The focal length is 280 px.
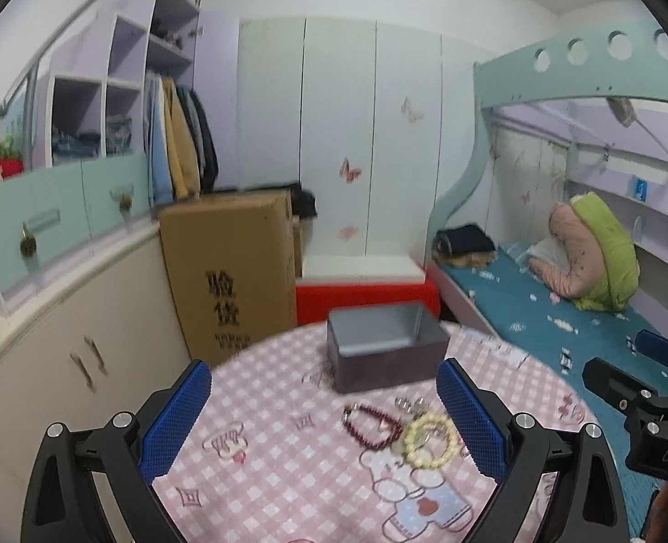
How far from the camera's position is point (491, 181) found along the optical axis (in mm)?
1548

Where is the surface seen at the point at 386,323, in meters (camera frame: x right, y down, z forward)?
(0.079, 0.076, 0.410)

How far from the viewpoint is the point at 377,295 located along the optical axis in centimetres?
141.5

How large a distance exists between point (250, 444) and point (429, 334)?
277mm

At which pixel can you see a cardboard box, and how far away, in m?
[229, 274], 0.931 m

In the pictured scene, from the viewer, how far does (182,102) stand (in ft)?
3.28

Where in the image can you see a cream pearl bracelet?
(429,440)

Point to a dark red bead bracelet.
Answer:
(370, 426)

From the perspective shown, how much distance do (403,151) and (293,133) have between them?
63.0 cm

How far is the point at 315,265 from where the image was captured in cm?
155.3

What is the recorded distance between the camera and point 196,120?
110.8 centimetres

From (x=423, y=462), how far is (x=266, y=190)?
1.28 metres

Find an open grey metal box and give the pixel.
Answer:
(384, 346)

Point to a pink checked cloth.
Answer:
[279,478]

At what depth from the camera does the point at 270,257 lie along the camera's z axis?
3.004 feet

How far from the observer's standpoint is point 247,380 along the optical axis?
34.6 centimetres

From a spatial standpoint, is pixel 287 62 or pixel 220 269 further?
pixel 287 62

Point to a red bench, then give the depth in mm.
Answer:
(365, 296), 1414 mm

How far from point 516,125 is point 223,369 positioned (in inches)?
79.14

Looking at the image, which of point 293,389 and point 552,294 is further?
point 552,294

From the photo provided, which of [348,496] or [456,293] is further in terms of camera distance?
[456,293]

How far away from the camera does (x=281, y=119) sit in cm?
138.2

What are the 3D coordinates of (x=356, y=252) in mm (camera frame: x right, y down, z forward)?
(139, -119, 1722)
